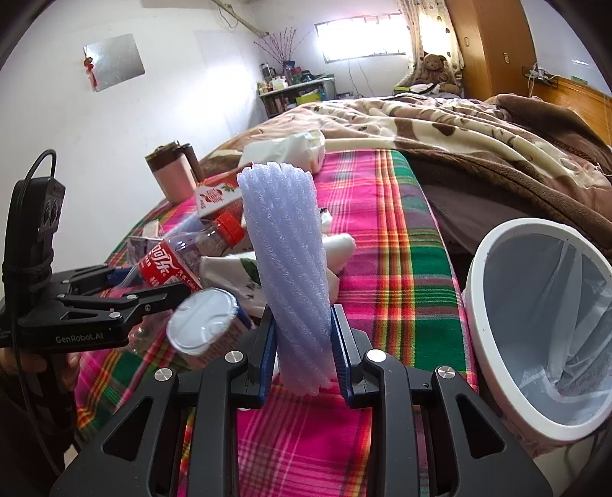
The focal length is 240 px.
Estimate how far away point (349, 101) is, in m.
1.268
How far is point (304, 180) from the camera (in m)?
0.103
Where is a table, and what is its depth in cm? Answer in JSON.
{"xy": [382, 244], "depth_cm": 21.3}
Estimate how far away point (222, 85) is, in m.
1.575
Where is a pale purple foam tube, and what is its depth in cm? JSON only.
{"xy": [287, 275], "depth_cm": 9.7}
